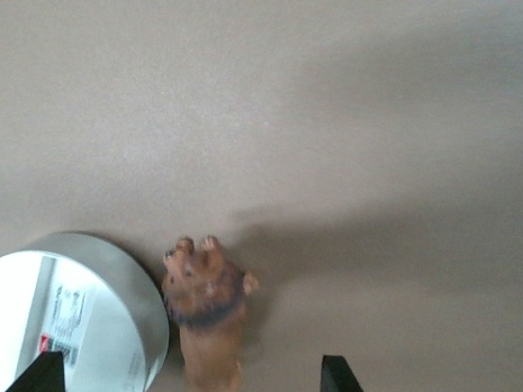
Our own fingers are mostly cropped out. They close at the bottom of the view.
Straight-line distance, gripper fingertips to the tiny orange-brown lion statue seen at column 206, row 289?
3.6 cm

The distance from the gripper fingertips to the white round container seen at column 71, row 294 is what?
10.7 cm

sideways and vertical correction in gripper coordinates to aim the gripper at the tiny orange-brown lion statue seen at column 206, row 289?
right: 0.4 cm; up: 3.1 cm

